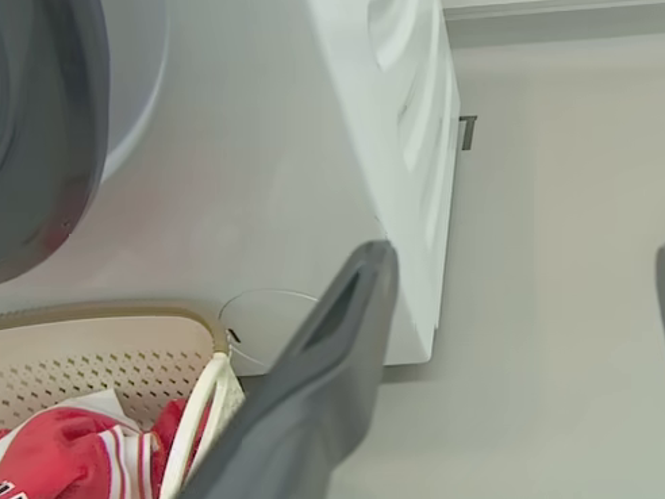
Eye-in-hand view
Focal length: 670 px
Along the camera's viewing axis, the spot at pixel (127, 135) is 43.4 cm out.
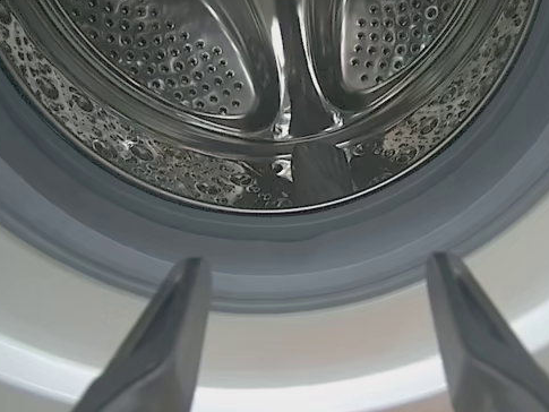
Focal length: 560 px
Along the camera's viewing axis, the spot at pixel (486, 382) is 7.3 cm out.
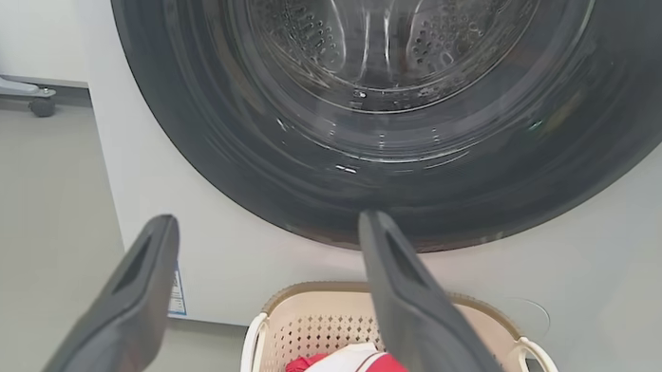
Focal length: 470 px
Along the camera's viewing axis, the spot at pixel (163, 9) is 36.4 cm out.
